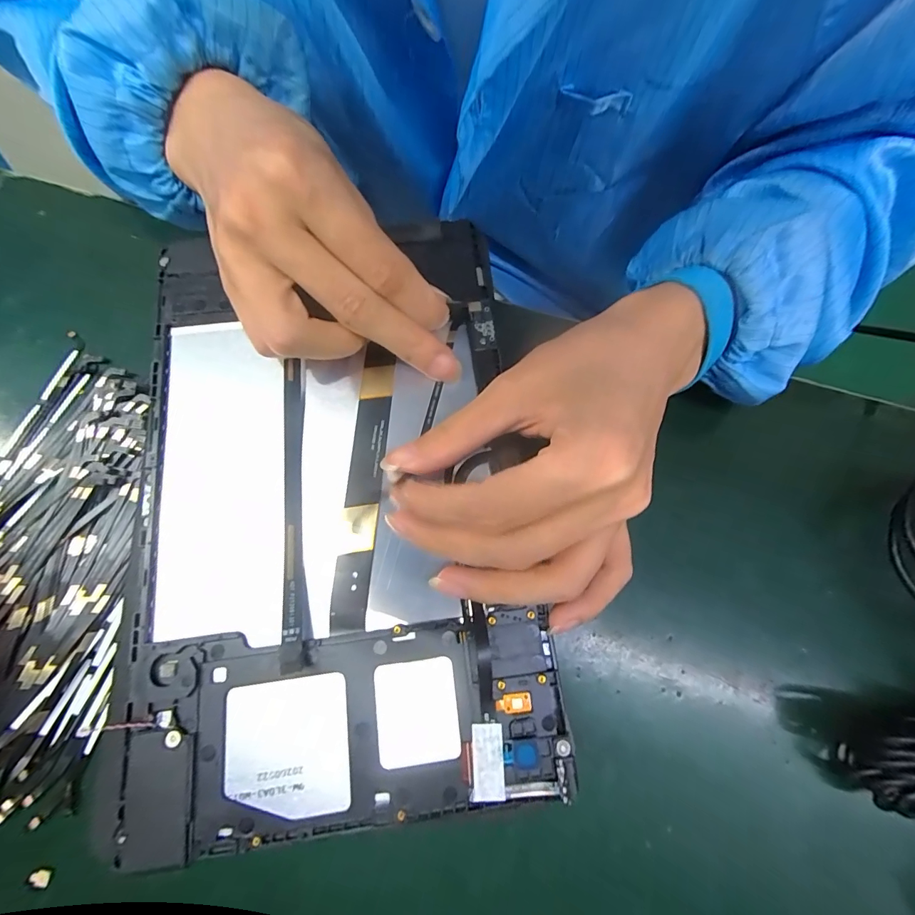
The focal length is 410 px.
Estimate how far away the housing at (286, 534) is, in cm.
16.3
